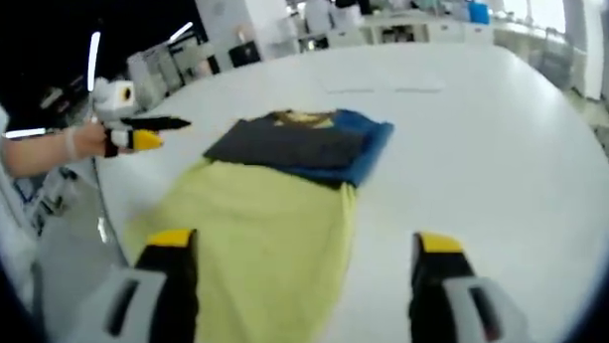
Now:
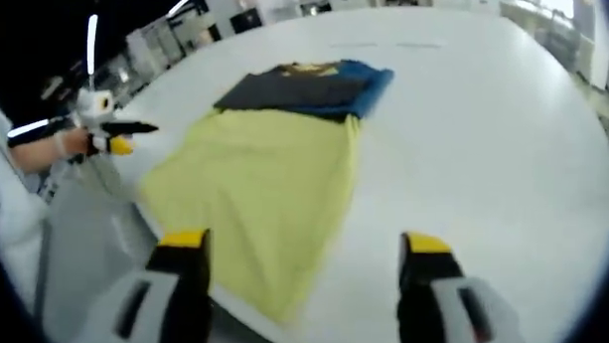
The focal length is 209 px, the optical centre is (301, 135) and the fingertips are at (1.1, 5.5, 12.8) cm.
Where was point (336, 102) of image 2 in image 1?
[331, 165]
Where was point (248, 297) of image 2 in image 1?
out of view
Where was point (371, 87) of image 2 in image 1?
[369, 146]
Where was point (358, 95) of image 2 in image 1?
[355, 158]
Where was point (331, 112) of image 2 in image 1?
[325, 177]
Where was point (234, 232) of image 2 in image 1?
[221, 300]
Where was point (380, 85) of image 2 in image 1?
[380, 143]
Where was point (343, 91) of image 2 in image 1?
[338, 152]
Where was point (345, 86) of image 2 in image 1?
[340, 146]
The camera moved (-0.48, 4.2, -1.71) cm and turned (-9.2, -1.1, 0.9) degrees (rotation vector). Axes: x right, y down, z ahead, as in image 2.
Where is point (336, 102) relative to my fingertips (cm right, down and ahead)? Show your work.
In image 1: (331, 165)
Lens distortion: small
With the camera's turn undone = (331, 165) rotated by (9.2, 1.1, -0.9) degrees = (335, 131)
Disparity in y = 131 − 102 = 29 px
Pixels from centre = 131 − 135 = -4 px
Depth = (focal length × move down − pixels from centre × move ahead) / disparity = (209 × 4.2 − (-4) × (-1.71)) / 29 = (877.8 − 6.84) / 29 = 870.96 / 29 = 30.0 cm
Right of the camera = (x − centre x) × depth / focal length = (336 − 301) × 30.0 / 209 = 5.0 cm
Down from the camera = (y − centre y) × depth / focal length = (102 − 135) × 30.0 / 209 = -4.7 cm
Offset = (right, down, depth) − fingertips = (5.0, -4.7, 30.0) − (1.1, 5.5, 12.8) = (3.9, -10.2, 17.2) cm
If I closed now, would that point be between the fingertips? no
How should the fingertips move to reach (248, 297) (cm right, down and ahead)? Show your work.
In image 1: out of view, so can't triangulate
Estimated depth ≈ 13.6 cm
Right of the camera ≈ -4.5 cm
Down from the camera ≈ 14.0 cm
Offset = (right, down, depth) − fingertips = (-4.5, 14.0, 13.6) − (1.1, 5.5, 12.8) = (-5.6, 8.5, 0.8) cm
If I closed now, would that point be between the fingertips? no
